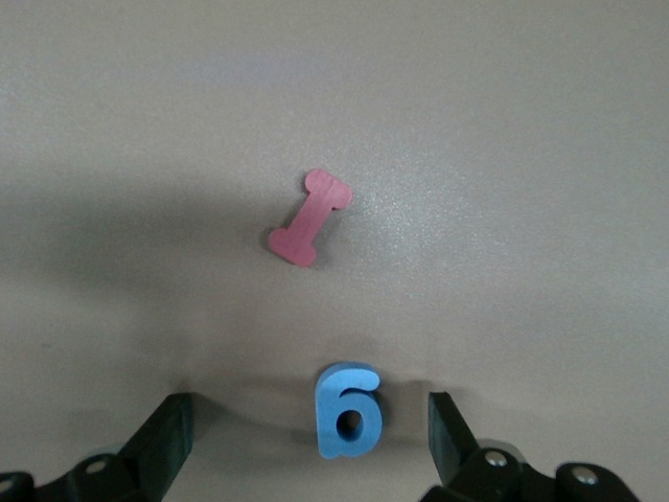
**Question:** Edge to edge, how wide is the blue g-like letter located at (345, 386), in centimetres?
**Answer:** Looks like 2.2 centimetres.

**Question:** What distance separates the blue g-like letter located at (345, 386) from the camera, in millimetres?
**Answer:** Roughly 141 millimetres from the viewpoint.

